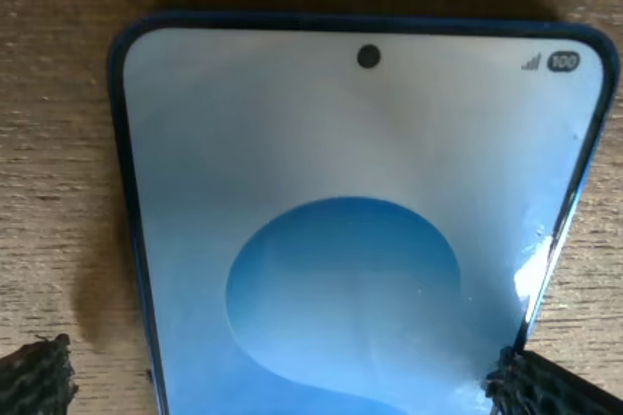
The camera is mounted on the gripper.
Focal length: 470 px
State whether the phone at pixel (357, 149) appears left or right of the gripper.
right
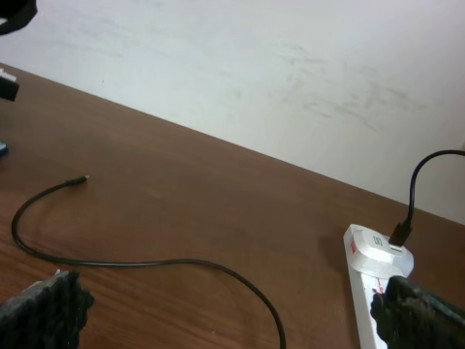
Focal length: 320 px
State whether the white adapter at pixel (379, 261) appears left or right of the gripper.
right
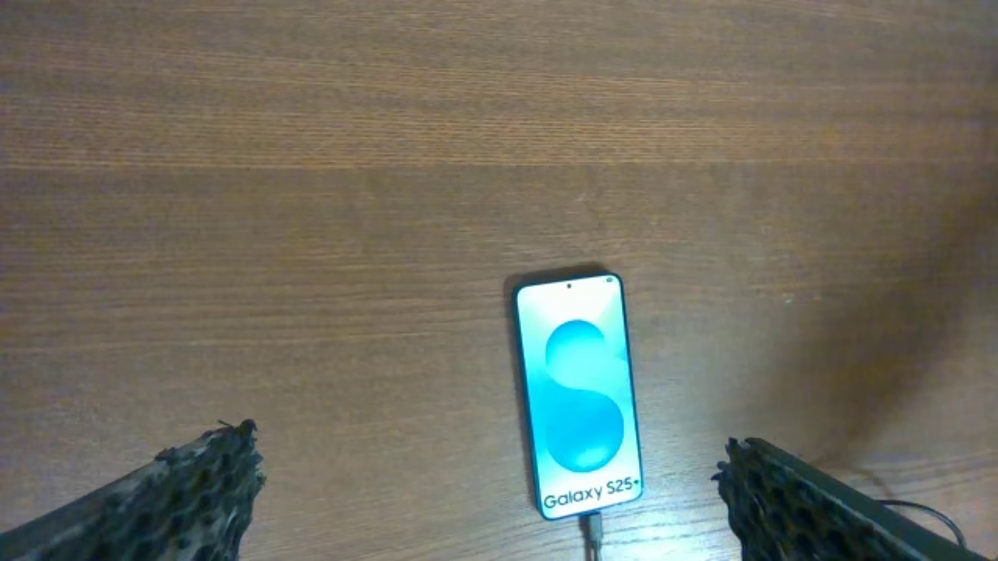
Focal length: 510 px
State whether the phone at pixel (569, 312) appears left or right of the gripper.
right
